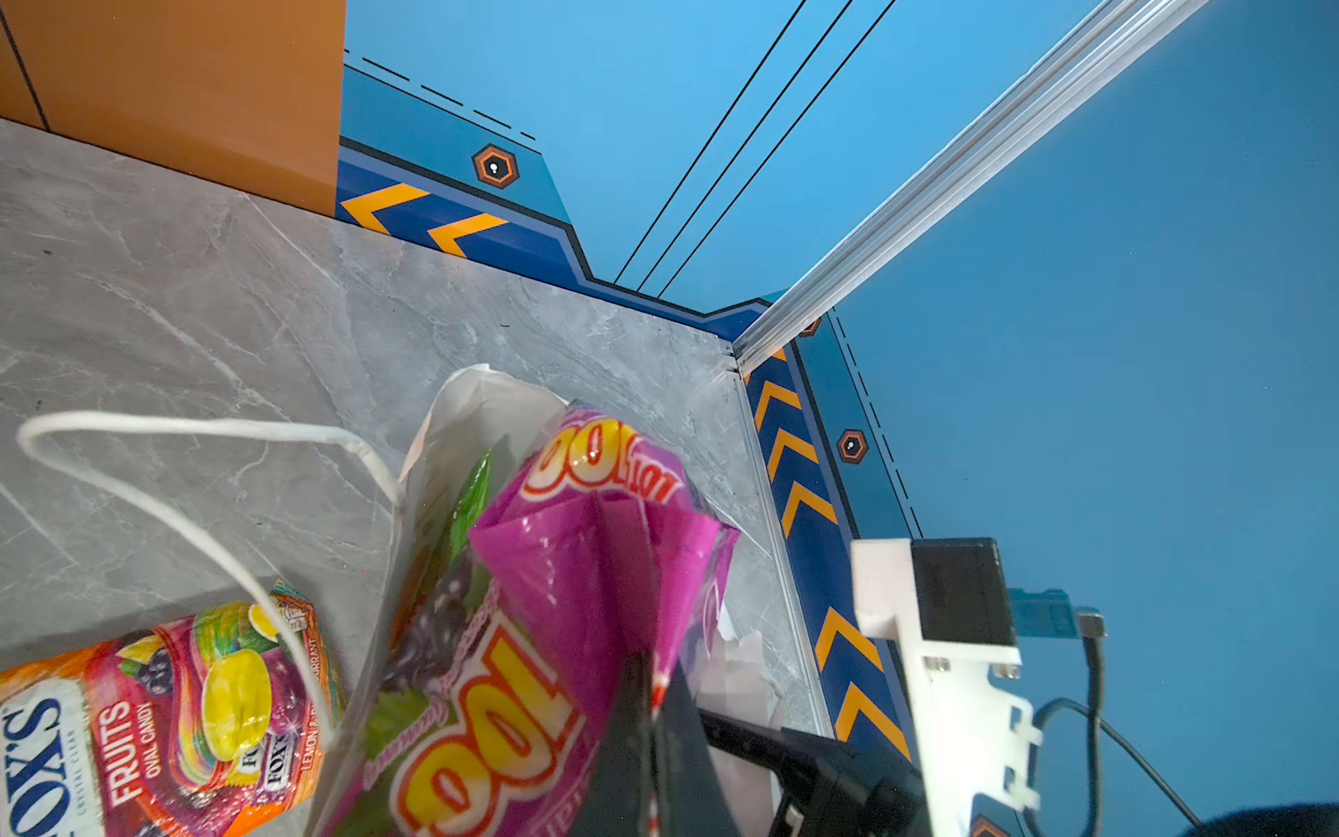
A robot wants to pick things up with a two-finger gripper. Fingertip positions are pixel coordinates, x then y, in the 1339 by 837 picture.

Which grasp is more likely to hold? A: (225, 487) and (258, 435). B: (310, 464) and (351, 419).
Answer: B

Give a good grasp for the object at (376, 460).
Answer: [[306, 460], [333, 414]]

